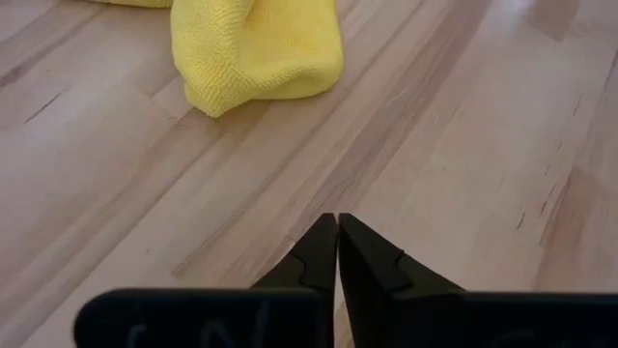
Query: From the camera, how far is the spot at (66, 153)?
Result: 170 mm
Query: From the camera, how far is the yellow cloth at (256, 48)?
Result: 178 mm
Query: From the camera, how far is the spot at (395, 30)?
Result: 239 mm
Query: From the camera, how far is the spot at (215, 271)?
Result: 163 mm
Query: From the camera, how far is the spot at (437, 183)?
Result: 200 mm
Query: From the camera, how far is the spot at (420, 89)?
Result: 223 mm
